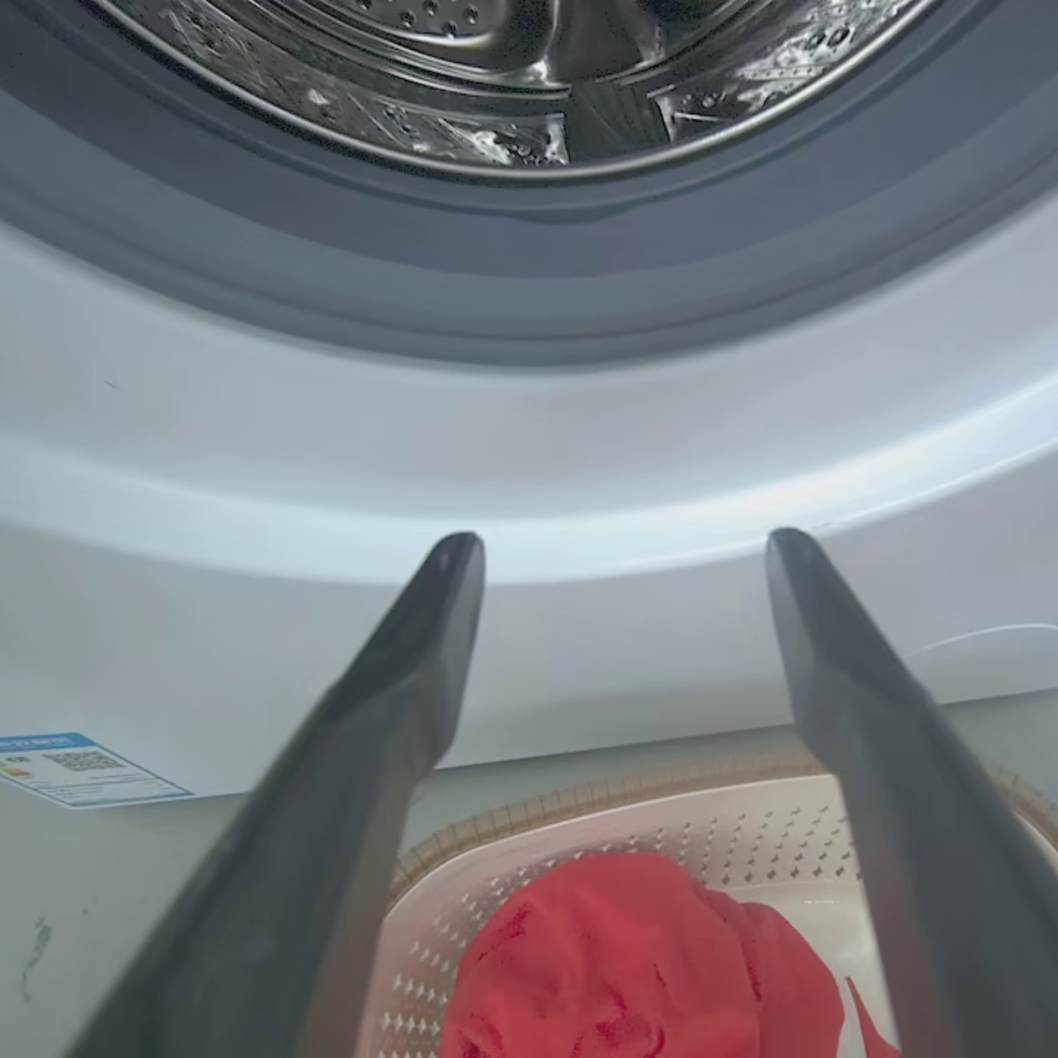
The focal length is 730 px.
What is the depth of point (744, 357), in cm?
21.9
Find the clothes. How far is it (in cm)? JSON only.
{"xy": [644, 955], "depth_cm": 28.0}
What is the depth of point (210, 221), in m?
0.17
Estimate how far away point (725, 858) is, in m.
0.36
